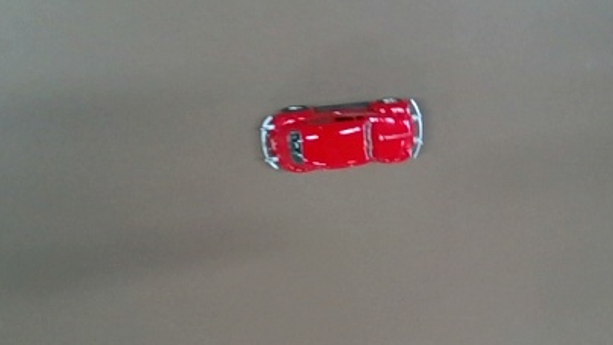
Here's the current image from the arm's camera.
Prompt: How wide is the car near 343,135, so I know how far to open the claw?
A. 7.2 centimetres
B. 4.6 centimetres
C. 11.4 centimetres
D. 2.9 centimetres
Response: B

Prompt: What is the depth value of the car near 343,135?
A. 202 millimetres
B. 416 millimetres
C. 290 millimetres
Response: B

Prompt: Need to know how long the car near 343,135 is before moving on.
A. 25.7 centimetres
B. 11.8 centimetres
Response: B

